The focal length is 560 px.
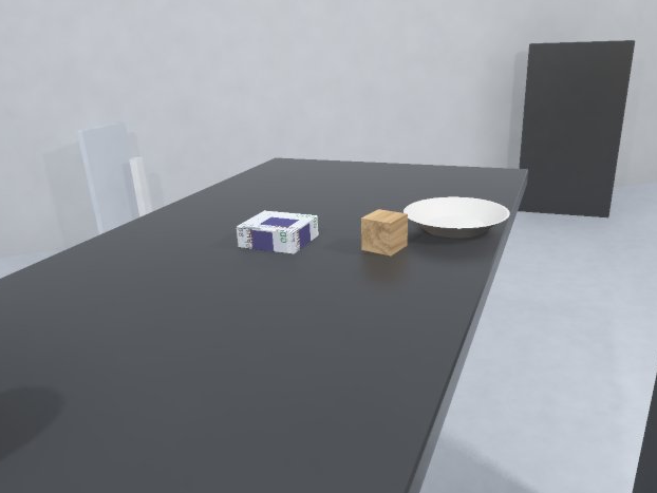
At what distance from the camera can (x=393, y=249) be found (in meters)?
0.674

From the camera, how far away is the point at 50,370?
0.470m

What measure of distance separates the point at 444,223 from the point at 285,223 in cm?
22.0

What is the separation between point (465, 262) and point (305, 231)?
0.205 meters

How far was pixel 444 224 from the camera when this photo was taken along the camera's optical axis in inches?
29.88

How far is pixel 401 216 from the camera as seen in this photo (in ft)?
2.221

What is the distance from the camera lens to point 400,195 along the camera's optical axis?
0.916 m

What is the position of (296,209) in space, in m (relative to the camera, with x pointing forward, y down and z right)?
(0.871, -0.058, -0.050)

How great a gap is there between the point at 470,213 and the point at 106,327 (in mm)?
501

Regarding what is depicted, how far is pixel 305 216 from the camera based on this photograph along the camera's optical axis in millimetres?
737

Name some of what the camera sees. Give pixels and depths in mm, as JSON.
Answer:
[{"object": "box", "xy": [278, 231], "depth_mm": 689}, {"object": "plate", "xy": [456, 215], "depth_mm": 790}, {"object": "block", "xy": [385, 231], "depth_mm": 665}]

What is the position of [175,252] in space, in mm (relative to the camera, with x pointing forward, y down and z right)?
(717, 8, -196)

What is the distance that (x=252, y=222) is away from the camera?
726mm

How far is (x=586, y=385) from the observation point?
73.06 inches

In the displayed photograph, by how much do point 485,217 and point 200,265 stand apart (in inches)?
15.27
